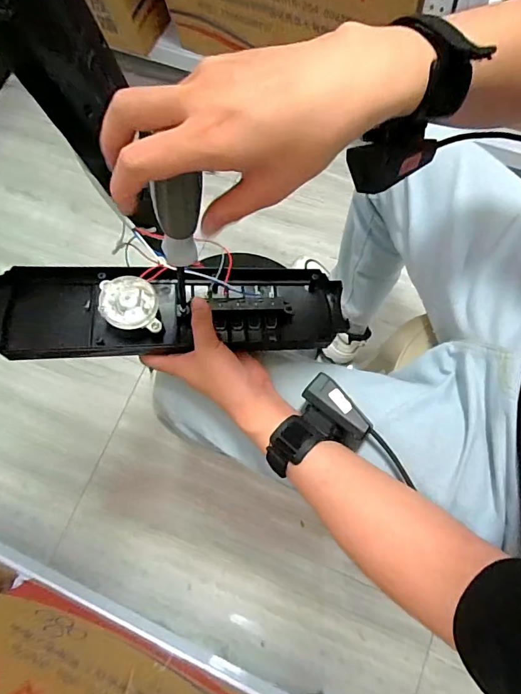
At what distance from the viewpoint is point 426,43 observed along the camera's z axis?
0.24 meters

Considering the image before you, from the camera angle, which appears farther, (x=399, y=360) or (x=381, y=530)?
(x=399, y=360)

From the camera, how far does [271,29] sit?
108.3cm

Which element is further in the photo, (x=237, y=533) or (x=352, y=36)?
(x=237, y=533)

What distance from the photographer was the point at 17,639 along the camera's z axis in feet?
2.15

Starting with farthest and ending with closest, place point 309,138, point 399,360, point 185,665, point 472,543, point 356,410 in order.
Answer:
point 185,665
point 399,360
point 356,410
point 472,543
point 309,138

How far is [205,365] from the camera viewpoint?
1.323ft

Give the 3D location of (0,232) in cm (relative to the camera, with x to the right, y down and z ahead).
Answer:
(-74.2, -33.2, 134.2)

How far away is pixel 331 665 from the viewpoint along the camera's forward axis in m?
0.89

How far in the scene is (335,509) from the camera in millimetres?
339

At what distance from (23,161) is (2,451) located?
79.9cm

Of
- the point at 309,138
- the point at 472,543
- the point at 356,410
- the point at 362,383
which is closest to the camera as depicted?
the point at 309,138

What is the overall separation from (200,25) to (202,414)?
1.12 meters

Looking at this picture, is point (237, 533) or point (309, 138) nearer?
point (309, 138)

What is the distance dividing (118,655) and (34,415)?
0.64m

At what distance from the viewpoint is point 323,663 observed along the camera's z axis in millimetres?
887

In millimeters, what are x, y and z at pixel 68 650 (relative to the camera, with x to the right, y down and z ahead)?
(-283, 455, 674)

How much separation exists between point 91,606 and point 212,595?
0.24m

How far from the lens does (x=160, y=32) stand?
1304 millimetres

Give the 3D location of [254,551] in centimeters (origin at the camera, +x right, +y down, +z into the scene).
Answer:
(-0.7, 44.9, 94.3)

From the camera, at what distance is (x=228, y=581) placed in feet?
3.09

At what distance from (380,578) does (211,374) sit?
0.22 m

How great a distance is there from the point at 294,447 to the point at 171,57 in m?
1.34
